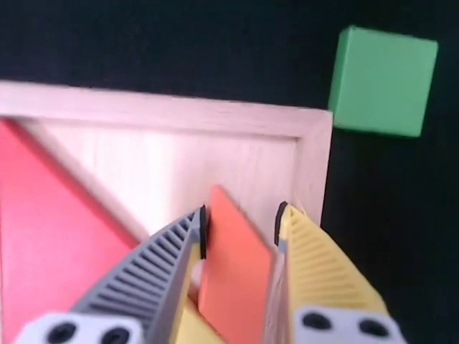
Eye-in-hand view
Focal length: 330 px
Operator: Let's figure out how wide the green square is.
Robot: 3.6 cm
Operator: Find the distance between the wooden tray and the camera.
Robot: 12.3 cm
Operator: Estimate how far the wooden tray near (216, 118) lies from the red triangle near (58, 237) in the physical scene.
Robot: 7.5 cm
